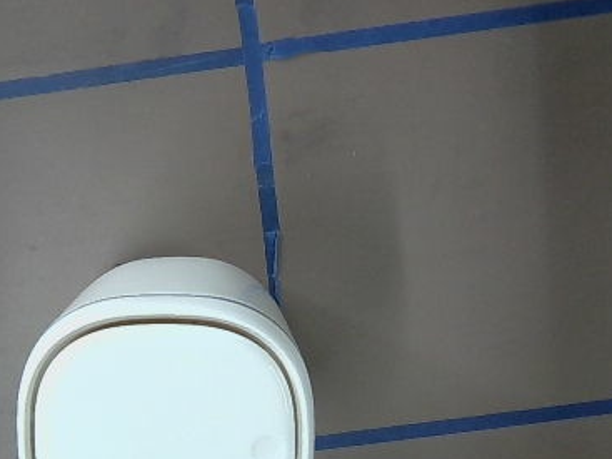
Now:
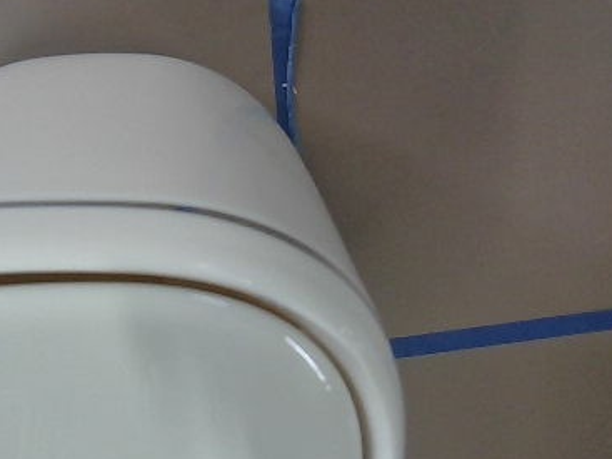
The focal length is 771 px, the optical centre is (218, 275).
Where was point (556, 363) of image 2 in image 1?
[454, 453]
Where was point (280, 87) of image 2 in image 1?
[271, 276]
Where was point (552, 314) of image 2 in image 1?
[445, 418]
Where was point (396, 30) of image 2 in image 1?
[330, 248]
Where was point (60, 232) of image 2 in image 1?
[169, 303]
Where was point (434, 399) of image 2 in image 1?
out of view
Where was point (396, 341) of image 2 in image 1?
[348, 434]
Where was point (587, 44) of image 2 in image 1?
[435, 255]
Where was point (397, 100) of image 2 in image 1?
[334, 284]
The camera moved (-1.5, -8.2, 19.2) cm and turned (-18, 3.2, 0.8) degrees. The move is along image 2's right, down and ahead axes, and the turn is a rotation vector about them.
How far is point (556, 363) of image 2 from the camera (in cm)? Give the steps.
Same point in image 1: (454, 453)
Lens distortion: small
Corrected for the turn = (454, 453) rotated by (18, -3.2, -0.8) degrees = (404, 204)
Parallax in y = 204 - 363 = -159 px
Pixels from centre = 204 - 275 = -71 px
Depth = (focal length * move down - pixels from centre * move ahead) / parallax = (771 * (-8.2) - (-71) * 19.2) / (-159) = (-6322.2 - (-1363.2)) / (-159) = -4959 / (-159) = 31.2 cm
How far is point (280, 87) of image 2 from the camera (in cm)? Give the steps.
Same point in image 1: (271, 276)
Lens distortion: small
Corrected for the turn = (271, 276) rotated by (18, -3.2, -0.8) degrees = (227, 25)
Parallax in y = 25 - 87 = -62 px
Pixels from centre = 25 - 275 = -250 px
Depth = (focal length * move down - pixels from centre * move ahead) / parallax = (771 * (-8.2) - (-250) * 19.2) / (-62) = (-6322.2 - (-4800)) / (-62) = -1522.2 / (-62) = 24.6 cm
